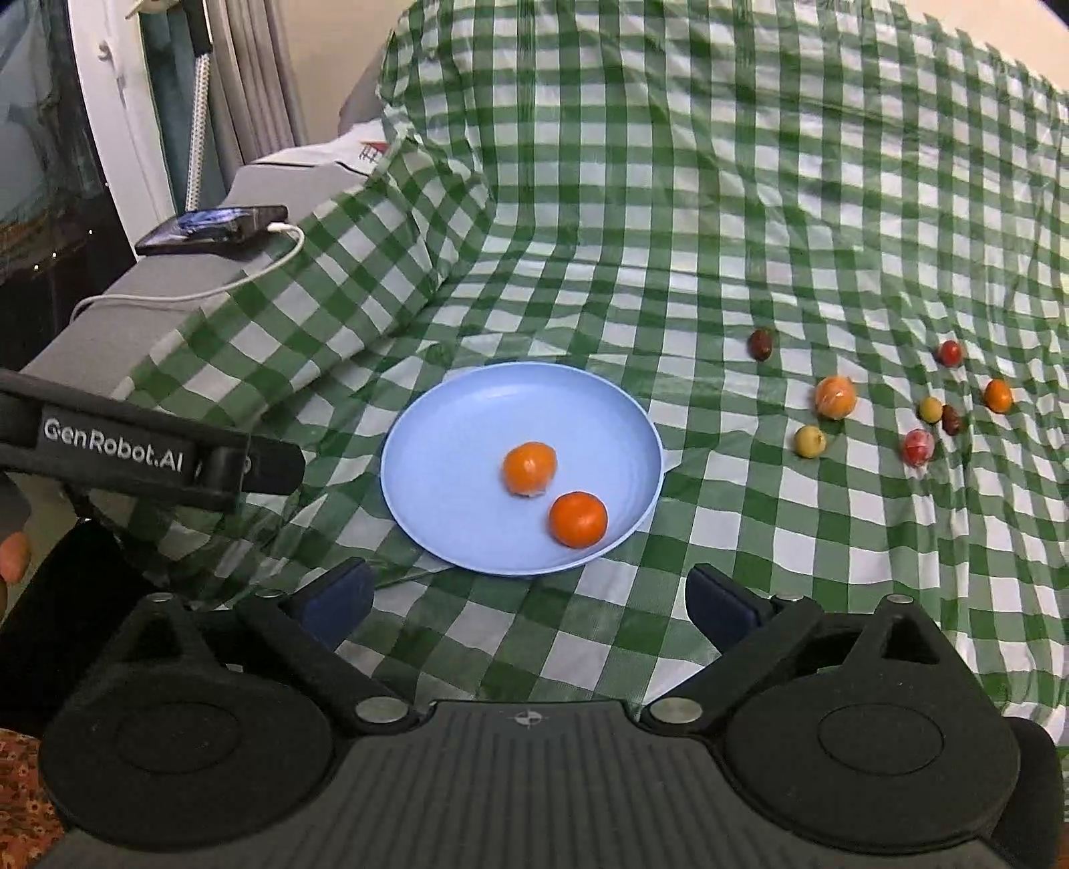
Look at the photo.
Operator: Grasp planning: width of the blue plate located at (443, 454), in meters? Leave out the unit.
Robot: 0.20
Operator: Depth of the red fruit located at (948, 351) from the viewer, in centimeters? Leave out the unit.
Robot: 42
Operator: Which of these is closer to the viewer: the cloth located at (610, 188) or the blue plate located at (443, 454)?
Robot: blue plate
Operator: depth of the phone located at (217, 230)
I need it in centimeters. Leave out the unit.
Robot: 35
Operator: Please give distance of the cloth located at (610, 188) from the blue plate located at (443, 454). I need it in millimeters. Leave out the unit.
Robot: 438
